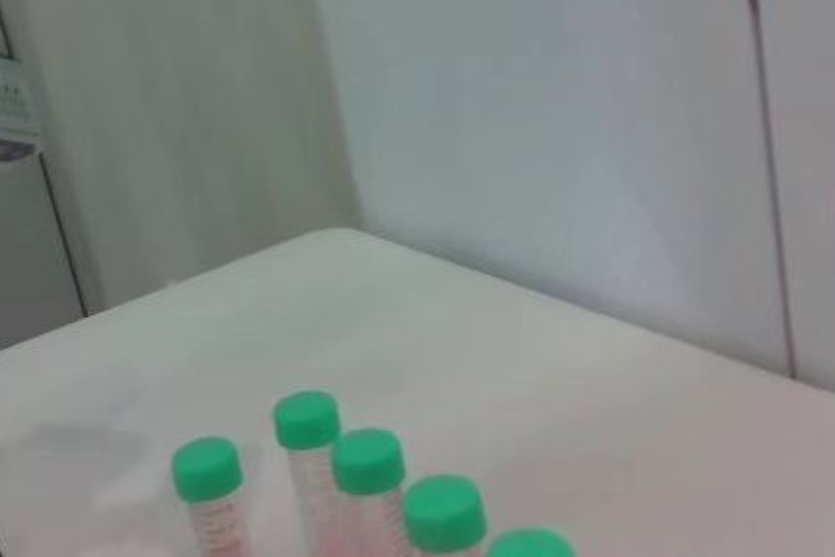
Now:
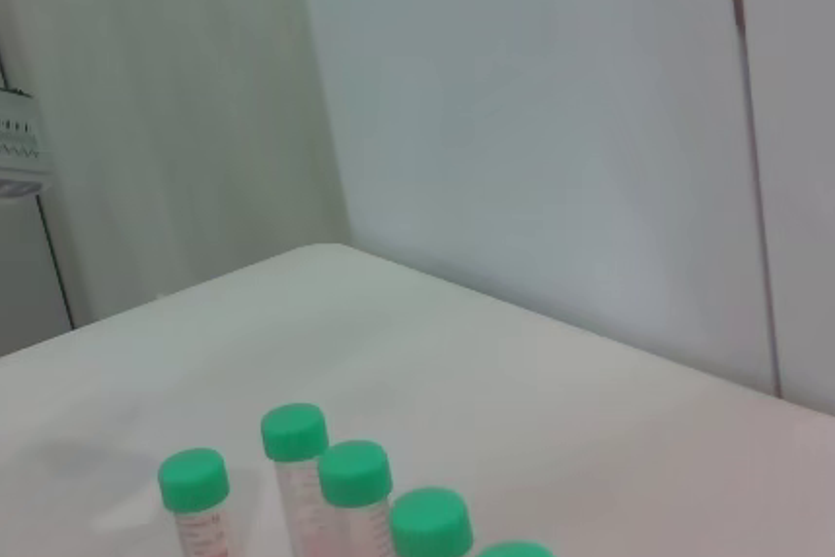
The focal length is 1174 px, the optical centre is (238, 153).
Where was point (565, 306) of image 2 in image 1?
[577, 290]
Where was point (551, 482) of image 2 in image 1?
[565, 467]
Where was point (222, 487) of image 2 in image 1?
[235, 476]
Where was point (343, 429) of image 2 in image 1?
[355, 416]
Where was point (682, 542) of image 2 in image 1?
[697, 527]
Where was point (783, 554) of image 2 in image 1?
[799, 538]
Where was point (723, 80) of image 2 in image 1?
[736, 62]
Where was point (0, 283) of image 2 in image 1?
[11, 270]
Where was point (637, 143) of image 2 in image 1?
[649, 125]
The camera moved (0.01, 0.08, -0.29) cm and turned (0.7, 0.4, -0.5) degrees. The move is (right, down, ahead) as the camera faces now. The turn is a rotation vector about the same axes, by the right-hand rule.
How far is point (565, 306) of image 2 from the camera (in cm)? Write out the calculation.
In image 1: (577, 290)
Lens distortion: small
Corrected for the turn = (577, 290) rotated by (-0.7, -0.4, 0.5) degrees = (567, 307)
Disparity in x = 567 - 565 = 2 px, too small to triangulate
Depth by eye ~ 70.5 cm
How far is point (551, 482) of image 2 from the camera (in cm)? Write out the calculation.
In image 1: (565, 467)
Lens distortion: small
Corrected for the turn = (565, 467) rotated by (-0.7, -0.4, 0.5) degrees = (554, 485)
Disparity in x = 554 - 551 = 3 px, too small to triangulate
Depth by eye ~ 54.5 cm
